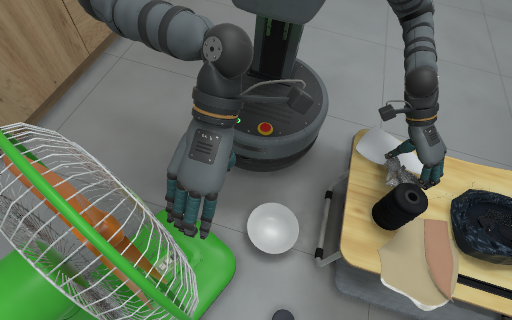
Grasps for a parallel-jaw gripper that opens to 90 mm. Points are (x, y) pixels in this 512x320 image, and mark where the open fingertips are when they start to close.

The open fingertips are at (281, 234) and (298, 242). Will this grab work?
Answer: Yes

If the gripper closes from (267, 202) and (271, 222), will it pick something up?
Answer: Yes

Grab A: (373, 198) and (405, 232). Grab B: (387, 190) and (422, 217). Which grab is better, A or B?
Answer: B

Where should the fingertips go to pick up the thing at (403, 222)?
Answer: [[389, 187], [420, 220]]

